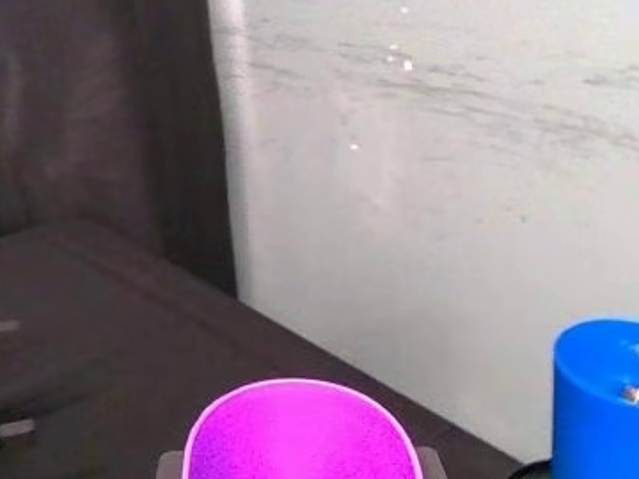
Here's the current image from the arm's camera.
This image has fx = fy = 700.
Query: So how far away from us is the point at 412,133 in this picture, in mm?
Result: roughly 815 millimetres
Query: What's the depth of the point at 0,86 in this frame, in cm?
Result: roughly 78.1 centimetres
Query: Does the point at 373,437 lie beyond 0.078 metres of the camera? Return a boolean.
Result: true
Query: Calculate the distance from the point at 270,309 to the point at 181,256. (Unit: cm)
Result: roughly 20.1 centimetres
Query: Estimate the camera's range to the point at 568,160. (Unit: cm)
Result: roughly 68.1 centimetres
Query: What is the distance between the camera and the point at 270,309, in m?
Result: roughly 1.160 metres
